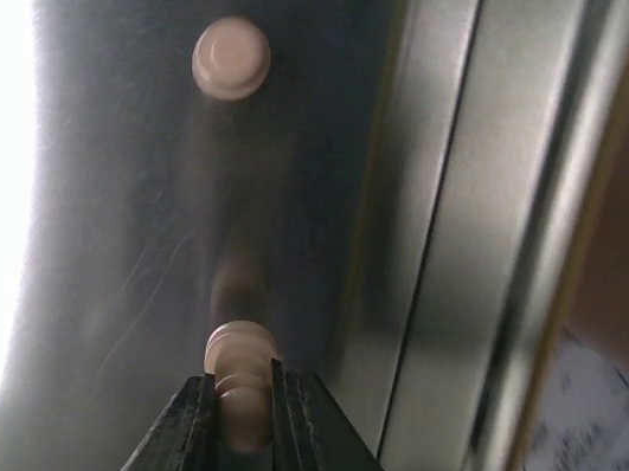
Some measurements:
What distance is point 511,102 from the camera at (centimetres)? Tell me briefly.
Estimated at 11.8 centimetres.
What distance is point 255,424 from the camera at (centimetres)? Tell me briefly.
Estimated at 7.1 centimetres.
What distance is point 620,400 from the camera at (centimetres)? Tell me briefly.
Estimated at 15.3 centimetres.
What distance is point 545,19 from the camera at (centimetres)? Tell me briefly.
Estimated at 11.2 centimetres.
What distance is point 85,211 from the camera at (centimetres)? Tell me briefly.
Estimated at 11.1 centimetres.
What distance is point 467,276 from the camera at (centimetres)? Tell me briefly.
Estimated at 13.0 centimetres.
